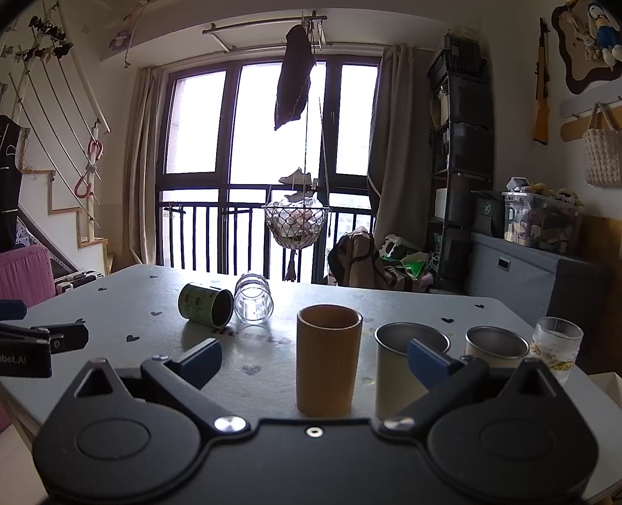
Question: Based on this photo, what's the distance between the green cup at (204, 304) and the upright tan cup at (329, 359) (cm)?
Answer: 28.9

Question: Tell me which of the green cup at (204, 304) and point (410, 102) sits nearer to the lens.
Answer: green cup at (204, 304)

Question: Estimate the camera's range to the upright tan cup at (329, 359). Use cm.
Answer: 28.6

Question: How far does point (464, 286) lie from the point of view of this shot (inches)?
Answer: 57.6

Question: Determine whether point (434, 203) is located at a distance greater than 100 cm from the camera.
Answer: Yes.

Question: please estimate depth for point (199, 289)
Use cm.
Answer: 49.8

